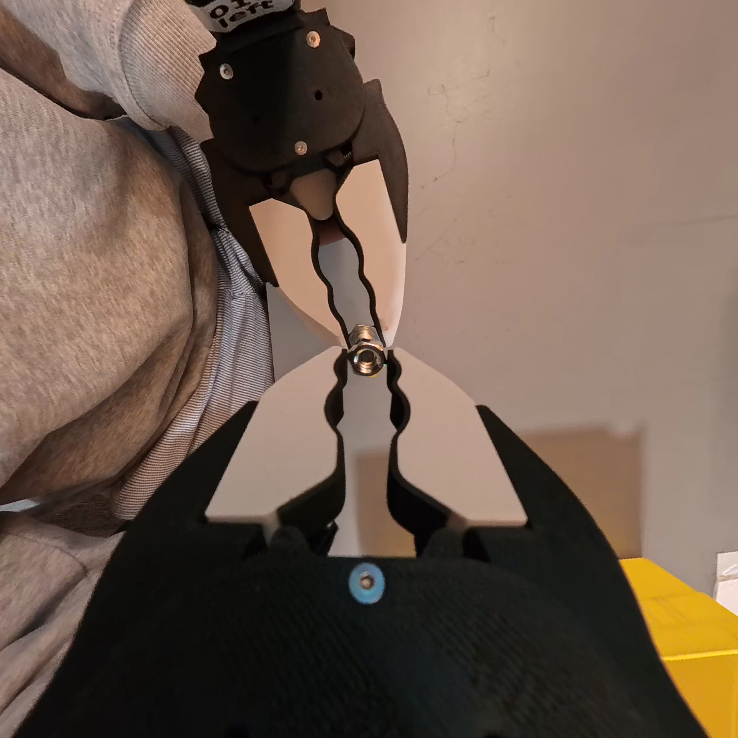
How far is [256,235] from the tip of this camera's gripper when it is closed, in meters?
0.083

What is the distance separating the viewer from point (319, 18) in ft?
0.442

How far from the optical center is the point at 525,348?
0.952 feet

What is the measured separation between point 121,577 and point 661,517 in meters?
0.450

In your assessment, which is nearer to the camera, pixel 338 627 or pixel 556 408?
pixel 338 627

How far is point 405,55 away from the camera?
0.832ft

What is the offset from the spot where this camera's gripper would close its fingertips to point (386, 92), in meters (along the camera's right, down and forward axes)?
(0.015, -0.222, 0.111)

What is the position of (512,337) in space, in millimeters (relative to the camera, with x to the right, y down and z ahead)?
(134, -30, 288)

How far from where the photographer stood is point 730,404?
0.307 m

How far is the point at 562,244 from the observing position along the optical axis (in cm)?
28.0

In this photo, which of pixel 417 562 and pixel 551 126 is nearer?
pixel 417 562

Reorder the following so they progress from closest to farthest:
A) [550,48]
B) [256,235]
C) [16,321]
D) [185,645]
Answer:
[185,645] → [256,235] → [16,321] → [550,48]

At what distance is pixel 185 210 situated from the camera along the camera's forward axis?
0.294m

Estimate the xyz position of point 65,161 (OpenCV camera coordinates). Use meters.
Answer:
(-0.190, -0.130, 0.194)

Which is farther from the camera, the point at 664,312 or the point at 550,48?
the point at 664,312

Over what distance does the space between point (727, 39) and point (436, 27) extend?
0.821ft

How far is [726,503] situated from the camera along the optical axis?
32.1 centimetres

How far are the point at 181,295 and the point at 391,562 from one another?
0.919 feet

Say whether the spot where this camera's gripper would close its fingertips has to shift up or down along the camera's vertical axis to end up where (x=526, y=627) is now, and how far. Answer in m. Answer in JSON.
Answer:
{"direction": "down", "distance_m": 0.045}

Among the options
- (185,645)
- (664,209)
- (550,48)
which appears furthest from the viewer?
(664,209)

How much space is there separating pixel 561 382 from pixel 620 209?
163mm

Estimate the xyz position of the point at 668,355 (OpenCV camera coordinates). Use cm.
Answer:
(28.8, -1.3, 29.8)

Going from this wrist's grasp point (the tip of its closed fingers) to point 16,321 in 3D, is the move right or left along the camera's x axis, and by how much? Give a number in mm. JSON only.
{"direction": "left", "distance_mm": 205}

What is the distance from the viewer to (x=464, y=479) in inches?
2.85

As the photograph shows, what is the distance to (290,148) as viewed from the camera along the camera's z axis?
14.4cm

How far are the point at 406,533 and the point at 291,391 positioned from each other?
0.876 feet

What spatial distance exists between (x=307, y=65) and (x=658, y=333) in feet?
1.165
